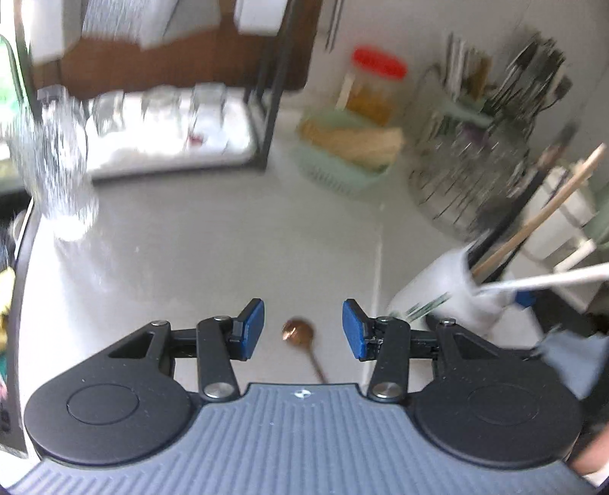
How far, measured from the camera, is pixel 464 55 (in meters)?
0.34

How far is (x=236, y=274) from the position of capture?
0.969 feet

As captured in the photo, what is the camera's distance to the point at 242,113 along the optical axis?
1.396 feet

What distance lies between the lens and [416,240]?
0.39 metres

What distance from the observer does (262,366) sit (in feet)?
0.81

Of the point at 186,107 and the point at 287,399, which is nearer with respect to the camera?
the point at 287,399

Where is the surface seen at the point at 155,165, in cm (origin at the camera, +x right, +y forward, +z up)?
(-19.2, 32.6, 9.6)

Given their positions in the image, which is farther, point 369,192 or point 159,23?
point 369,192

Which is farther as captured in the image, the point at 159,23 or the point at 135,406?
the point at 159,23

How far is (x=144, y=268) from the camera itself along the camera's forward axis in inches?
10.59

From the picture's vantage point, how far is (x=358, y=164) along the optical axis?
37.4 cm

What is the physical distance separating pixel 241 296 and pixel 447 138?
0.38m

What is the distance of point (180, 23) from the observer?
8.16 inches

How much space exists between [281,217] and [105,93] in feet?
1.00

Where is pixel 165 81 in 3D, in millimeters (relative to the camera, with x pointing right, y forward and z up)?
(-186, 308, 213)

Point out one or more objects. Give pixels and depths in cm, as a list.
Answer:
- copper spoon [299, 331]: 27.3 cm

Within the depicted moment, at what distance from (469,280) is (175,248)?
292mm

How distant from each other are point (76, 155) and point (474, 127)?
546mm
